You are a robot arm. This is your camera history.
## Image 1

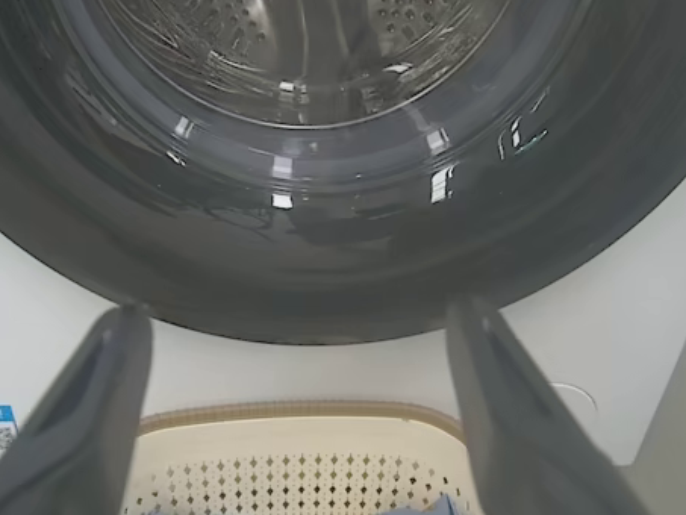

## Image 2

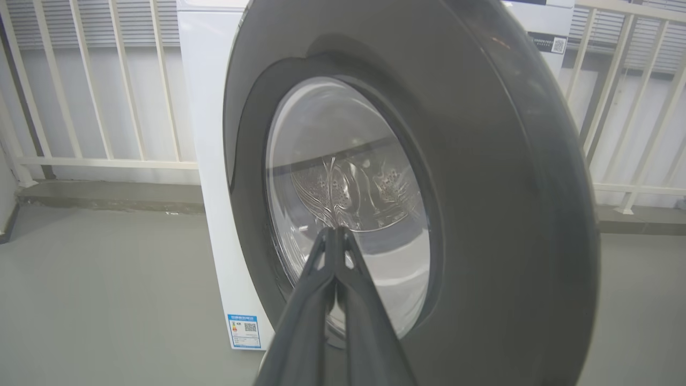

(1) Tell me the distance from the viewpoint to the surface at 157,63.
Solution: About 41.0 inches.
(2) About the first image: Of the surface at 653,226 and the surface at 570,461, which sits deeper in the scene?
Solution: The surface at 653,226.
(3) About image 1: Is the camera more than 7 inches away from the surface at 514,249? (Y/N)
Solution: Y.
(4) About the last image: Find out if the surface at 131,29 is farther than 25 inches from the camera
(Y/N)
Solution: Y.
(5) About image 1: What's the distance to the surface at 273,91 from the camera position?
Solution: About 18.2 inches.
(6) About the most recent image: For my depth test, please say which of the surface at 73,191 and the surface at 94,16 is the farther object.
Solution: The surface at 73,191.
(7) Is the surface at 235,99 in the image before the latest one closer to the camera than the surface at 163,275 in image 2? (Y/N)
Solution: Y.
